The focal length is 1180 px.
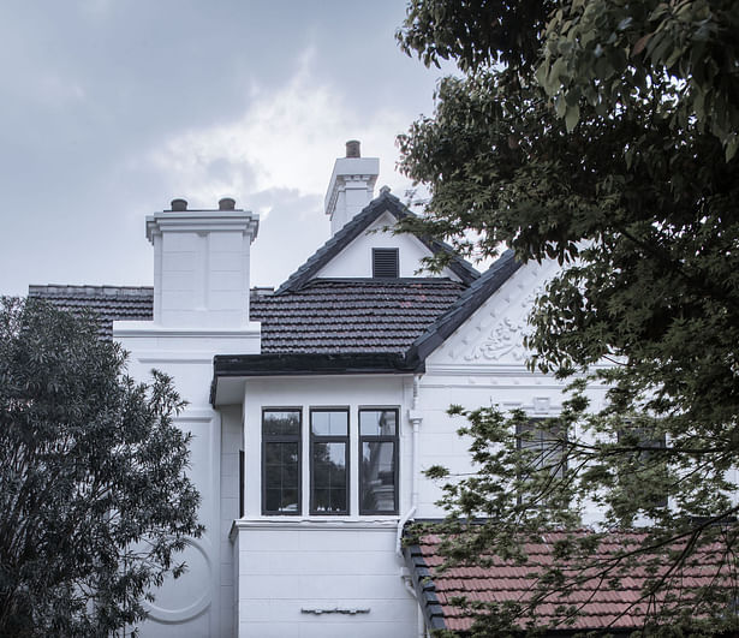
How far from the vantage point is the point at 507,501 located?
9.73 meters

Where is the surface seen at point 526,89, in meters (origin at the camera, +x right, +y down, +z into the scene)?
(1.30, -1.90, 9.73)

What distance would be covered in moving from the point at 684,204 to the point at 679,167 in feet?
1.29

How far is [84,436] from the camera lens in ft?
48.9

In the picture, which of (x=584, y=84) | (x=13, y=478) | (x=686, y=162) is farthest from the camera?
(x=13, y=478)

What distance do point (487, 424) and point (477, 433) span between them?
18cm

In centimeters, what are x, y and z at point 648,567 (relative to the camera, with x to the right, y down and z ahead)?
(235, 209, 991)

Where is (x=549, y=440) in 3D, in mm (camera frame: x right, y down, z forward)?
(1453, 978, 9484)

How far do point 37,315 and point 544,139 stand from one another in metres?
8.35

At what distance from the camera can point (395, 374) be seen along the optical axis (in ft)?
55.8

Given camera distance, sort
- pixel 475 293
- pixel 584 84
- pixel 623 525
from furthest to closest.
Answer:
pixel 475 293 → pixel 623 525 → pixel 584 84

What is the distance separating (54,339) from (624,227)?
876 centimetres

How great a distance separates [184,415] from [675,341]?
37.9 ft

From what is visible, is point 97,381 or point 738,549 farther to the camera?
point 97,381

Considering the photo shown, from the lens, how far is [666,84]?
8.84 metres

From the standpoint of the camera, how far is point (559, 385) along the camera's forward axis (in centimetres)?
1744

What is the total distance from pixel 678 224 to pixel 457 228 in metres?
1.72

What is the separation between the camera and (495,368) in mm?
17484

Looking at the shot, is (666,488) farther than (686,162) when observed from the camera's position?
Yes

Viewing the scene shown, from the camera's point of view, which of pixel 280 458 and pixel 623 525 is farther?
pixel 280 458

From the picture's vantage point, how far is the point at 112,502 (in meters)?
15.2

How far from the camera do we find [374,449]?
17078mm

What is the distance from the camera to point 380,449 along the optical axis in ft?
56.0
